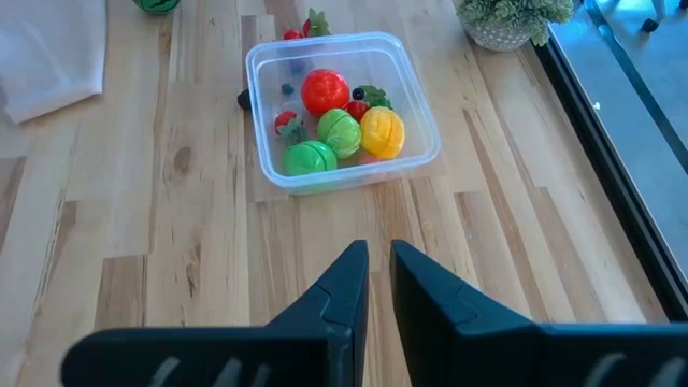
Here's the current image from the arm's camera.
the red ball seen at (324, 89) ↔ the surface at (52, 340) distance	35.0 centimeters.
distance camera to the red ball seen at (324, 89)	38.3 centimeters.
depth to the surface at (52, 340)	30.6 centimeters.
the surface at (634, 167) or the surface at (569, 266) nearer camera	The surface at (569, 266).
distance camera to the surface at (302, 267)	35.4 centimeters.
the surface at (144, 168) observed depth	38.8 centimeters.
